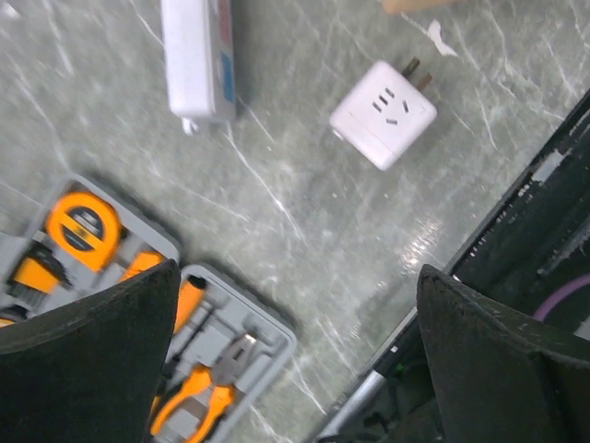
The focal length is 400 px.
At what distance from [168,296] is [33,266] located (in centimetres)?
30.4

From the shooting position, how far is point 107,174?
0.366 m

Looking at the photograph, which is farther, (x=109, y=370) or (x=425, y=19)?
(x=425, y=19)

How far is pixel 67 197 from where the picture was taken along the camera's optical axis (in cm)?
34.5

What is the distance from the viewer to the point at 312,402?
15.22 inches

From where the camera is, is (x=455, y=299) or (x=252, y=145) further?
(x=252, y=145)

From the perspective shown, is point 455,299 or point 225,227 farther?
point 225,227

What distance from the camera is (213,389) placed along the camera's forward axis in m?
0.373

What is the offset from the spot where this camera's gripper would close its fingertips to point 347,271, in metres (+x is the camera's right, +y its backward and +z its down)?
(0.046, -0.208, 0.027)

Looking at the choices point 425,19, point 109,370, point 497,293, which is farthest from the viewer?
point 497,293

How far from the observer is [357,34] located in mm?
319

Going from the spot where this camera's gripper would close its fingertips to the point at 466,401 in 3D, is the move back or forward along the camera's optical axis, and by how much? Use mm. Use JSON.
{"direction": "back", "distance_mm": 53}

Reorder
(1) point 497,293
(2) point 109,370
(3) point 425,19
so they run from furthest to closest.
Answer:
(1) point 497,293 → (3) point 425,19 → (2) point 109,370

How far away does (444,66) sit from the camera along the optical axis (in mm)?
316

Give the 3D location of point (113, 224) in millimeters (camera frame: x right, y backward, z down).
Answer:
(-154, -345, 3)

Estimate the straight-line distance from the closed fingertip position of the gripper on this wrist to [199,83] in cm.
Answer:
17.0

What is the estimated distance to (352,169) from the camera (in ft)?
1.116

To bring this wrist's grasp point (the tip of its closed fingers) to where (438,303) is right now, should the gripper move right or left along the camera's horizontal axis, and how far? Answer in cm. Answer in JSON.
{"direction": "right", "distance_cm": 4.3}

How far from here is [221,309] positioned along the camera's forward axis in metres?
0.368

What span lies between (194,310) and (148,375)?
0.249 meters

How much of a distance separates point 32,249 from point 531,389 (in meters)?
0.409

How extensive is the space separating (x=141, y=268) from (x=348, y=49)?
0.255m

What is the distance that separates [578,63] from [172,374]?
1.446 feet

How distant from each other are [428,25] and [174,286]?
0.287 meters

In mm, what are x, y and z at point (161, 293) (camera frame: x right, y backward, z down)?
(-43, -132, 23)

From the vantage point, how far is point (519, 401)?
0.071 meters

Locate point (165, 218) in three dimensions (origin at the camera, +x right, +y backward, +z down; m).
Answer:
(-0.117, -0.367, -0.003)
